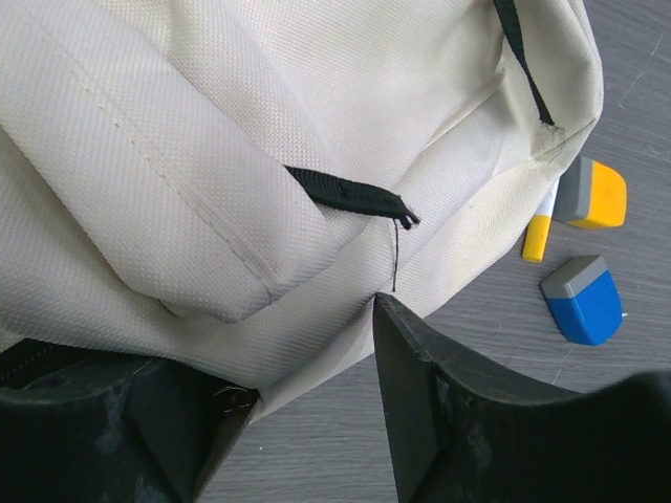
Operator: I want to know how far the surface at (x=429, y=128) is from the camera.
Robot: 17.4 cm
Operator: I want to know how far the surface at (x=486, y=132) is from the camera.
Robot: 18.7 cm
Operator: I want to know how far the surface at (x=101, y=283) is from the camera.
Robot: 8.5 cm
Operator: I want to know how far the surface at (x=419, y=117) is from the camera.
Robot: 17.1 cm
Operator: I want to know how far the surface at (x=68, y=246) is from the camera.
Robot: 8.3 cm
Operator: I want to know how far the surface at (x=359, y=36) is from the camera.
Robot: 15.7 cm
